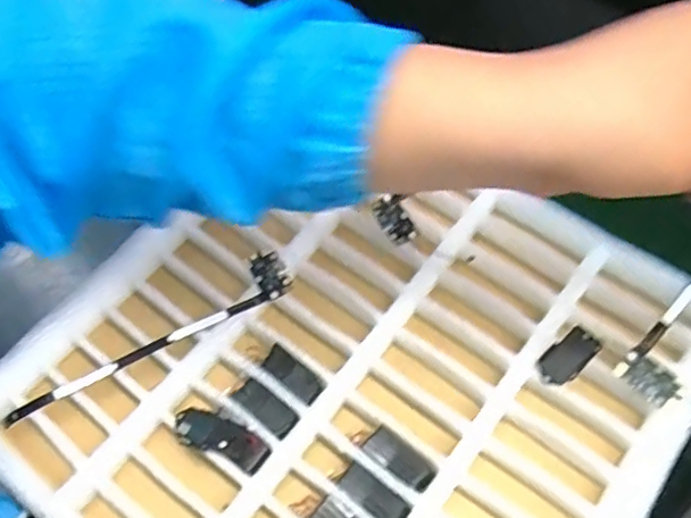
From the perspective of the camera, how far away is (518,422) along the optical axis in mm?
383

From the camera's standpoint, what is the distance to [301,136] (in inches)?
9.91

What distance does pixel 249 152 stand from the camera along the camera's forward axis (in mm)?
258

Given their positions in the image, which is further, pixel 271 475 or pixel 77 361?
pixel 77 361

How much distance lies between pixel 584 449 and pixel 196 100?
0.945 ft

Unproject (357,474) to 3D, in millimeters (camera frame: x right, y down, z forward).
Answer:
(7, 120, 361)

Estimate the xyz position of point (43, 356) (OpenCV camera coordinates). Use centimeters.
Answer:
(-18.5, 5.9, 39.0)

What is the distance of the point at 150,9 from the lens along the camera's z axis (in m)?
0.239

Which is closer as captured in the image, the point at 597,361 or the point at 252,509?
the point at 252,509

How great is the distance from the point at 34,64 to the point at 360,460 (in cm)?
25.6

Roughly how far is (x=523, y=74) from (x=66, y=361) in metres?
0.321

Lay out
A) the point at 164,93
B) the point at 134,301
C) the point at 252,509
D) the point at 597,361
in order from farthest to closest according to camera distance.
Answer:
the point at 134,301
the point at 597,361
the point at 252,509
the point at 164,93

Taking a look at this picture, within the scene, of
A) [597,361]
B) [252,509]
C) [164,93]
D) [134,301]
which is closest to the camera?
[164,93]

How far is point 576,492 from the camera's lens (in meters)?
0.364

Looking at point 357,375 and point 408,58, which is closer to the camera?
point 408,58

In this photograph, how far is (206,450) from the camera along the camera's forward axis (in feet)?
1.165

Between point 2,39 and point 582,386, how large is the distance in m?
0.347

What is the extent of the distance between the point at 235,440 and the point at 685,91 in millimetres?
270

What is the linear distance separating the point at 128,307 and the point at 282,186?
0.208 meters

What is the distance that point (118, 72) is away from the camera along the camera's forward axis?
0.242 m

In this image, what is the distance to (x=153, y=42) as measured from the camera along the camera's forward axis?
0.235m

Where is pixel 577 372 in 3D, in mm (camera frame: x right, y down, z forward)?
(133, 65, 377)

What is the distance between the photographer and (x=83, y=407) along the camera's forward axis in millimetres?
377
